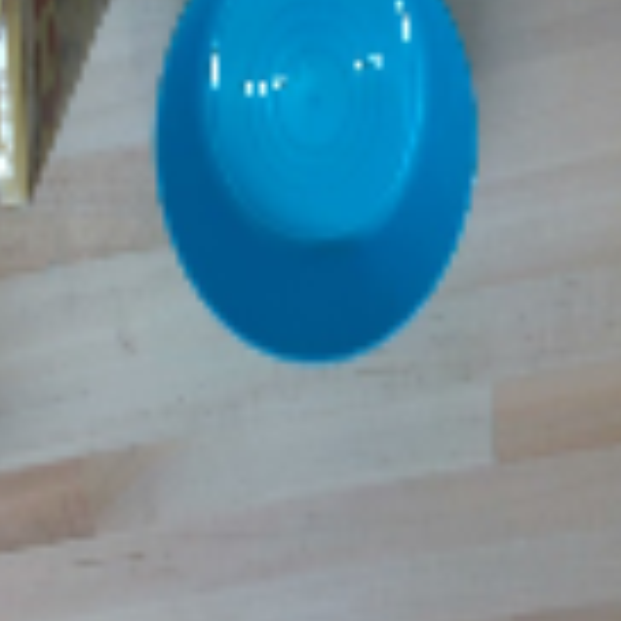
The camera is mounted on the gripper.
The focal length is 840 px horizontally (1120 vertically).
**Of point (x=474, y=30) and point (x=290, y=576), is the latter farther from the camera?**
Yes

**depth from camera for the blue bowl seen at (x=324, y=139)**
38.3 centimeters

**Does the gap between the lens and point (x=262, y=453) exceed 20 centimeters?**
Yes

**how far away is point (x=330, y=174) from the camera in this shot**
38.7 centimeters

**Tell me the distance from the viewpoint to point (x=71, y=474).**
43.4 centimeters

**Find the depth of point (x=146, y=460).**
43.1 centimeters

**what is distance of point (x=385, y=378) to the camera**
41.3 centimeters

